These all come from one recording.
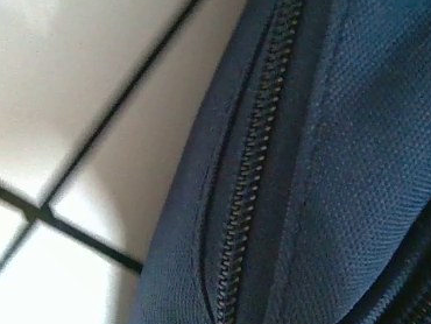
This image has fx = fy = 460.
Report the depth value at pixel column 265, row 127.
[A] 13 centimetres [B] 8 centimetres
B
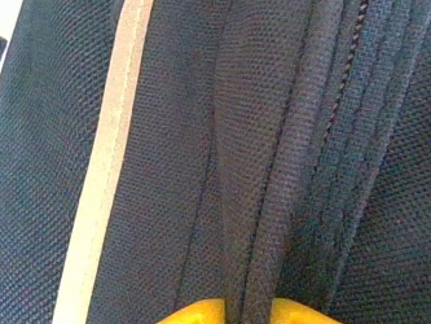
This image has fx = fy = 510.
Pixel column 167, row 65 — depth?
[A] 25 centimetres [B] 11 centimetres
B
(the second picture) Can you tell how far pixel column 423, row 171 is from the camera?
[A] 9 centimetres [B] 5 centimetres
A
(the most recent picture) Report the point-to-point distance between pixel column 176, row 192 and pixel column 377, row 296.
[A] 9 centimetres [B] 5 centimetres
B
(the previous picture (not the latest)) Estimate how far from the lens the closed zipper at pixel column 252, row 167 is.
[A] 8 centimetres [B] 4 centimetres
A
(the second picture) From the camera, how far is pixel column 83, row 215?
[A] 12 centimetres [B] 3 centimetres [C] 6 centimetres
A
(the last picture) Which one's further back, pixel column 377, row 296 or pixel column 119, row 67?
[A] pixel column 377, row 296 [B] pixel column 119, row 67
B
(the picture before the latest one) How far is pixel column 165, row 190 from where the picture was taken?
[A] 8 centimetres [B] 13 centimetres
B
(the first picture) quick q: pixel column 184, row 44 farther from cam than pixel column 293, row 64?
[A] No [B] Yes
B
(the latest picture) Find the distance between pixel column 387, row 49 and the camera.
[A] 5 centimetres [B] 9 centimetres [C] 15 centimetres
B
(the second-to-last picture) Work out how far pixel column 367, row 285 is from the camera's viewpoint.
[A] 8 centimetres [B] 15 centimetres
A
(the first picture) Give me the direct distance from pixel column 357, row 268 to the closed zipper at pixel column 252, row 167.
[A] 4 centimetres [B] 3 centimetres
B
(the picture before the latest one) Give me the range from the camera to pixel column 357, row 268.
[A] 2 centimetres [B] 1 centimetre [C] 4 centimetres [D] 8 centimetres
D
